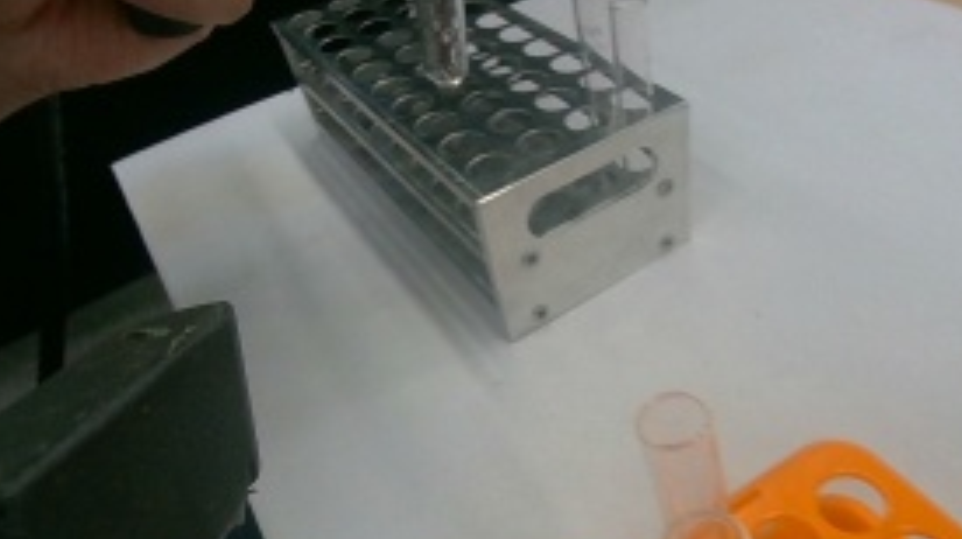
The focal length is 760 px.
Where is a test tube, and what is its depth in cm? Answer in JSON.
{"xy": [673, 421], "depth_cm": 14.8}
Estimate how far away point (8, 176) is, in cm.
114.4
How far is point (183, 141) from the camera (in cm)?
49.1
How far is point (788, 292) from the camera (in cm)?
32.7
